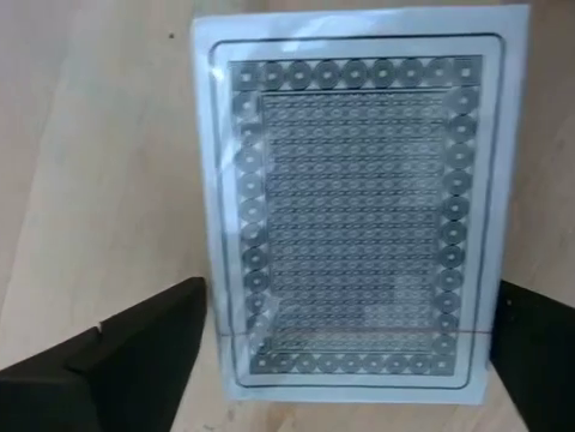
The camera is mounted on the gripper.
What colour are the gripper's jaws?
Black
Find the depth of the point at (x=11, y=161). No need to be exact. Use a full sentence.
In camera coordinates, the point at (x=11, y=161) has a depth of 4 inches.
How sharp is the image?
Slightly blurry
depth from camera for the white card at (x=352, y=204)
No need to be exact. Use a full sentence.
From the lens, the white card at (x=352, y=204) is about 3 inches away.
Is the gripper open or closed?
The gripper is open, with its jaws spread apart.
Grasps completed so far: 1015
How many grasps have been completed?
So far, 1015 grasps have been completed.
